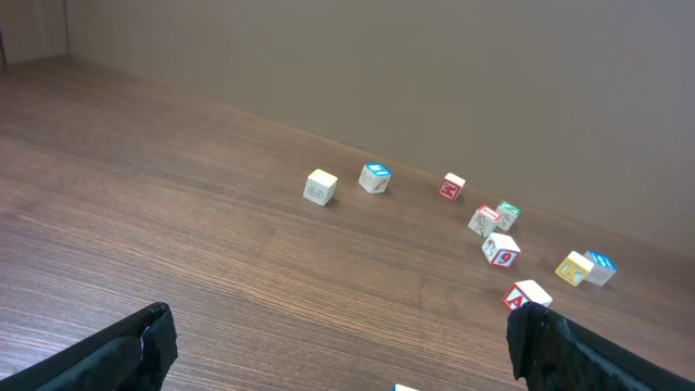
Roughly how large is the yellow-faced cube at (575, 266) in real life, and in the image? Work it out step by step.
True span: about 3.8 cm
Edges: (565, 281), (583, 257)
Span in the image = sqrt((583 - 565)^2 + (281 - 257)^2) = 30 px
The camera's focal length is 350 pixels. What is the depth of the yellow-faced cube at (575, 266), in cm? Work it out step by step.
Depth = focal length * true span / span in the image = 350 * 3.8 / 30 = 44.3 cm
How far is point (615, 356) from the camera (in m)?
0.064
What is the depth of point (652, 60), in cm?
50.0
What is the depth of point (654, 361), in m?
0.379
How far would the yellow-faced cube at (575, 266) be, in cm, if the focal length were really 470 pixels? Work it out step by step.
Depth = focal length * true span / span in the image = 470 * 3.8 / 30 = 59.5 cm
